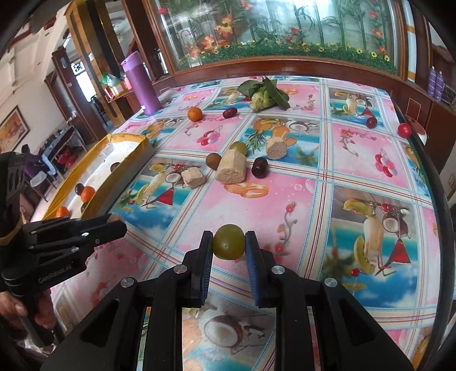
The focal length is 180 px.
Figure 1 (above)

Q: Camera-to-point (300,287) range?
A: 0.064 m.
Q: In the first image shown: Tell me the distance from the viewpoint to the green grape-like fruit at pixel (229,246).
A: 0.109 m.
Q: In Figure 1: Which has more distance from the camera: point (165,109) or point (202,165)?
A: Point (165,109).
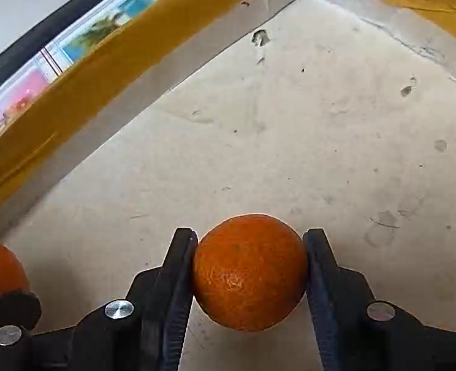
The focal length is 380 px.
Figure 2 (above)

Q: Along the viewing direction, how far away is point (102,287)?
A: 0.156 m.
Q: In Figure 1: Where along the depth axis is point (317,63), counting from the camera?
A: 0.754 m.
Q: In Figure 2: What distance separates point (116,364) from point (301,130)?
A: 0.133 m.
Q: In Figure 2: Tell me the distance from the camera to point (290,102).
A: 0.179 m.
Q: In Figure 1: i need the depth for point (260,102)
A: 0.303 m.
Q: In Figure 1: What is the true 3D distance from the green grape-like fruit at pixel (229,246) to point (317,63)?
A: 1.181 m.
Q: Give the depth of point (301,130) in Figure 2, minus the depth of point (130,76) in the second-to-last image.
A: -0.217 m.
